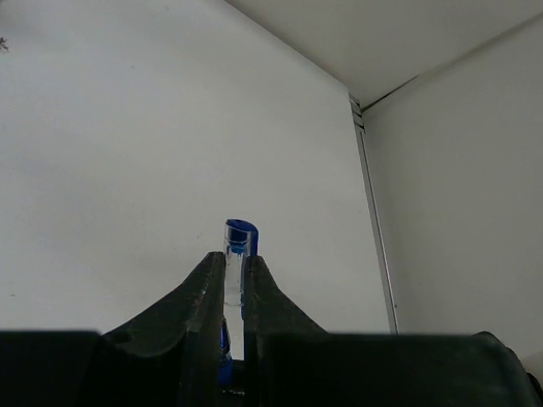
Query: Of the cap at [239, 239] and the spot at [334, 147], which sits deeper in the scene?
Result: spot at [334, 147]
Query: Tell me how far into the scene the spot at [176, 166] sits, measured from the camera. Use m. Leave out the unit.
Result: 0.462
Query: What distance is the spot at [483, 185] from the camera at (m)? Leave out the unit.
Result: 0.739
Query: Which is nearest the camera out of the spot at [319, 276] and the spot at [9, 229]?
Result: spot at [9, 229]
